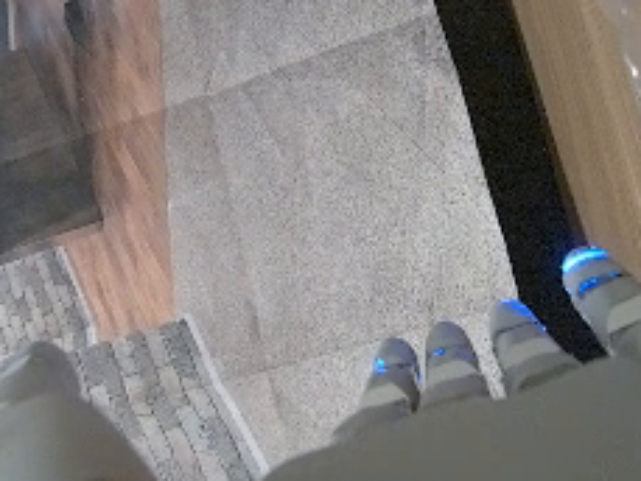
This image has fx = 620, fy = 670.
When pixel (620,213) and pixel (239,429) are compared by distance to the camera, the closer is pixel (620,213).
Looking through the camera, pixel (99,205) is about 0.52 m away.
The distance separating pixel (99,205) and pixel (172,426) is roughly 0.18 m.
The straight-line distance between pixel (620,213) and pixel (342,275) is 0.19 m.
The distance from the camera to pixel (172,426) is 0.49 m.
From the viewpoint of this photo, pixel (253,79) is 0.51 m away.
